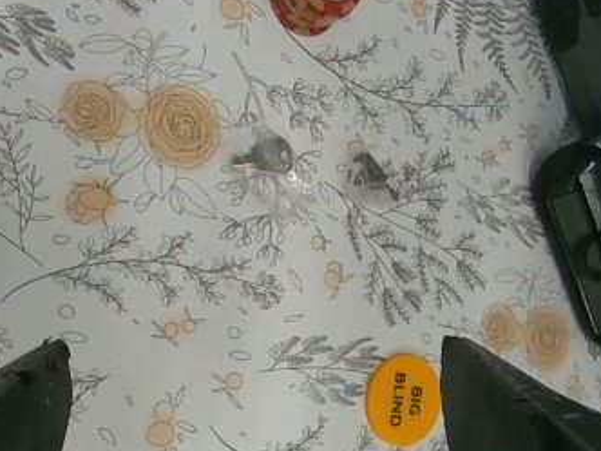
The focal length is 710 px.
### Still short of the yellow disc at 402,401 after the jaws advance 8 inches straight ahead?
No.

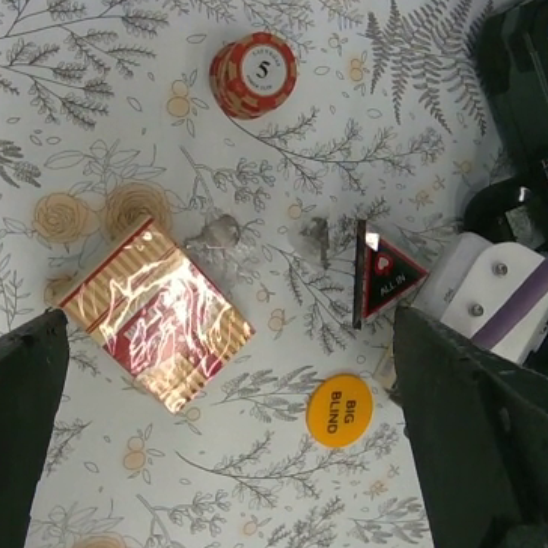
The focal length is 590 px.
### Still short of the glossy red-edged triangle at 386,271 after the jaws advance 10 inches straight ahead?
No.

